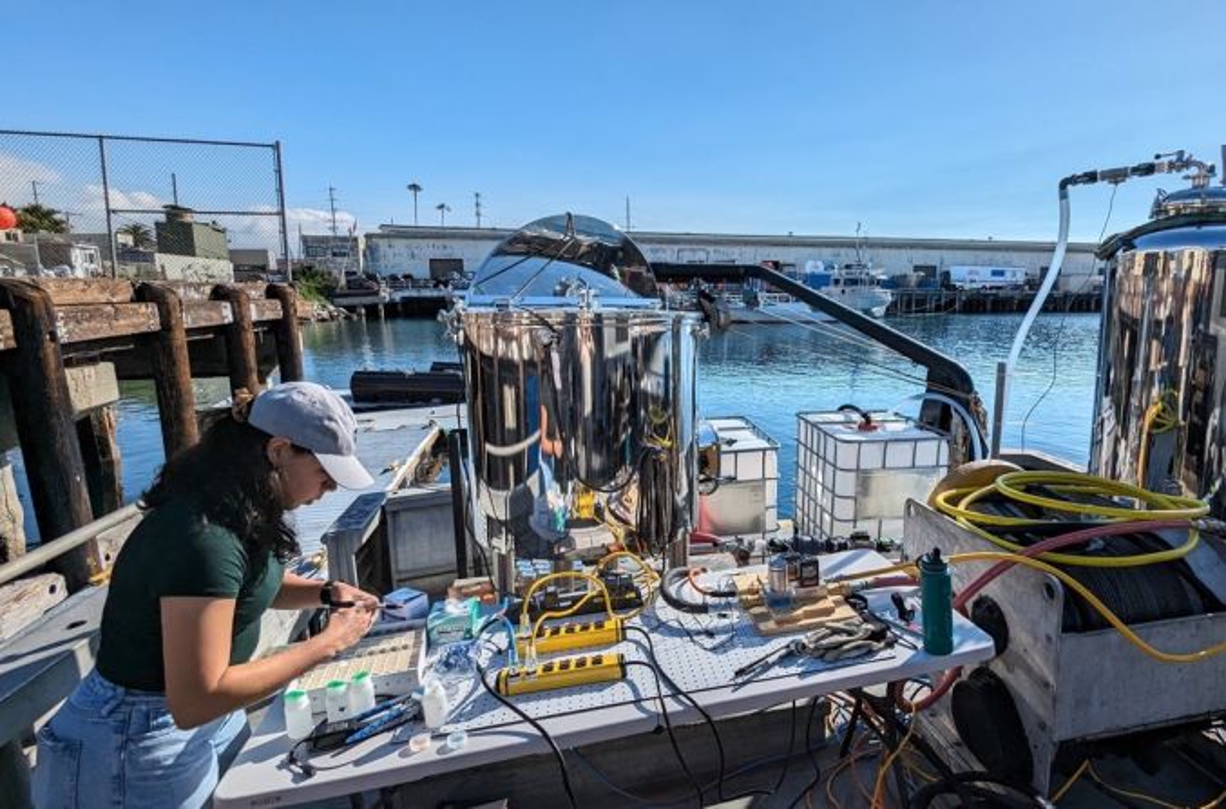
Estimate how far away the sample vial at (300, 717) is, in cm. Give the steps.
Edges: (296, 688), (300, 740)
Real size ≈ 15.3 cm
Size in the image = sqrt((300 - 296)^2 + (740 - 688)^2) = 52 px
Focal length ≈ 630 px
Depth = focal length * real size / size in the image = 630 * 15.3 / 52 = 185.4 cm
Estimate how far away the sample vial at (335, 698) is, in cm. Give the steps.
Edges: (335, 679), (337, 722)
Real size ≈ 12.9 cm
Size in the image = sqrt((337 - 335)^2 + (722 - 679)^2) = 43 px
Depth = focal length * real size / size in the image = 630 * 12.9 / 43 = 189.0 cm
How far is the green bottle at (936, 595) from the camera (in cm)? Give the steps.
Edges: (935, 547), (939, 656)
Real size ≈ 37.2 cm
Size in the image = sqrt((939 - 935)^2 + (656 - 547)^2) = 109 px
Depth = focal length * real size / size in the image = 630 * 37.2 / 109 = 215.0 cm
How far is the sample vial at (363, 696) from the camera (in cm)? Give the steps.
Edges: (360, 670), (362, 714)
Real size ≈ 13.6 cm
Size in the image = sqrt((362 - 360)^2 + (714 - 670)^2) = 44 px
Depth = focal length * real size / size in the image = 630 * 13.6 / 44 = 194.7 cm
